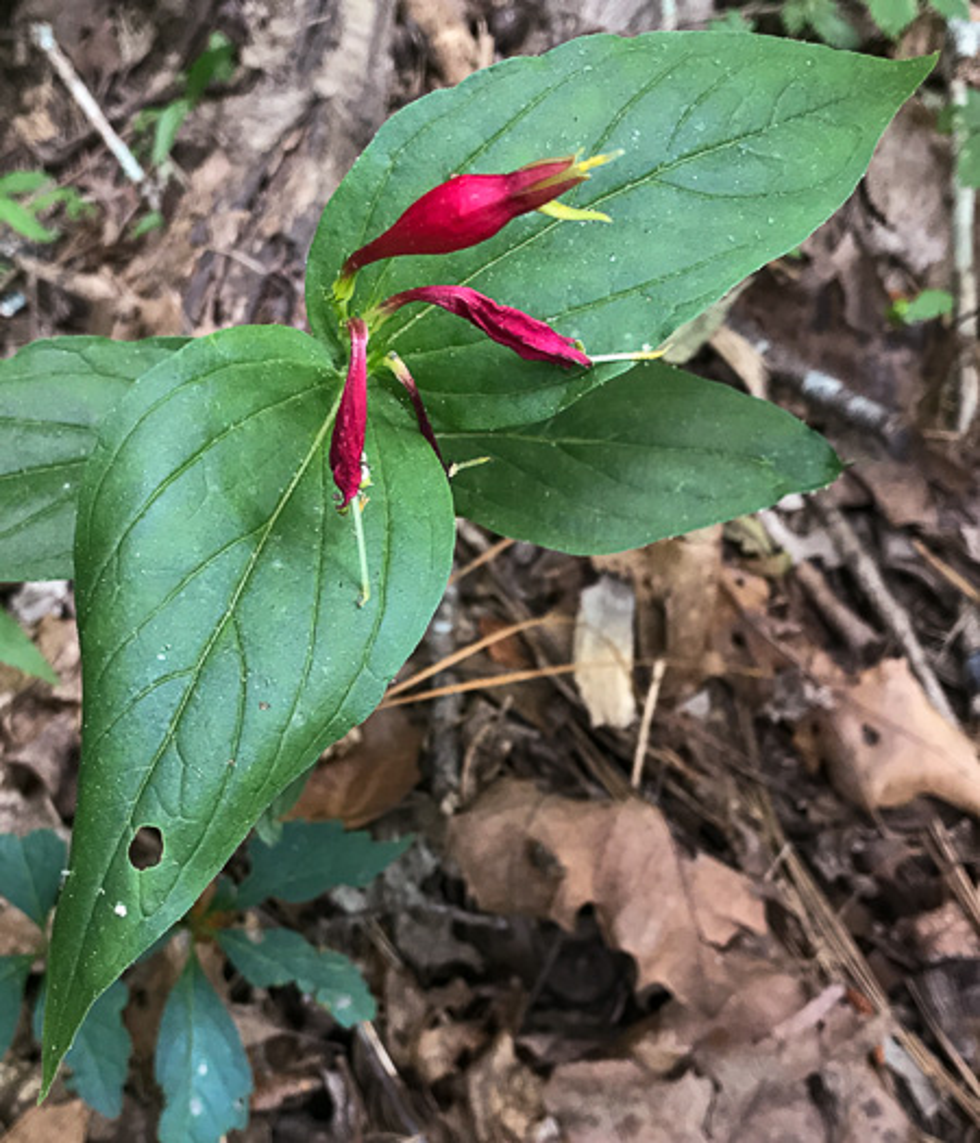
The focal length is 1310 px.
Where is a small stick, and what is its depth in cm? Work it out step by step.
Location: (883, 601)
Opposite edges: (819, 497), (957, 726)
Span in pixels = √((957 − 819)² + (726 − 497)²) = 267 px
Actual span ≈ 6.8 cm
Distance = focal length × actual span / span in pixels = 1310 × 6.8 / 267 = 33.4 cm
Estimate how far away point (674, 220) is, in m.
0.207
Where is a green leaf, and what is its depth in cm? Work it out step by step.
Location: (223, 628)
Opposite edges: (46, 1078), (321, 347)
Span in pixels = √((321 − 46)² + (1078 − 347)²) = 781 px
Actual span ≈ 11.4 cm
Distance = focal length × actual span / span in pixels = 1310 × 11.4 / 781 = 19.1 cm
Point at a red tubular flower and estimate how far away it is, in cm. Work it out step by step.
Location: (475, 210)
Opposite edges: (345, 262), (617, 153)
Span in pixels = √((617 − 345)² + (262 − 153)²) = 293 px
Actual span ≈ 4.1 cm
Distance = focal length × actual span / span in pixels = 1310 × 4.1 / 293 = 18.3 cm
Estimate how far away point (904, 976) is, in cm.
30.8
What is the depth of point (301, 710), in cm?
19.2
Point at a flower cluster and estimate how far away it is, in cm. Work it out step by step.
Location: (451, 234)
Opposite edges: (329, 460), (569, 155)
Span in pixels = √((569 − 329)² + (460 − 155)²) = 388 px
Actual span ≈ 5.5 cm
Distance = focal length × actual span / span in pixels = 1310 × 5.5 / 388 = 18.6 cm
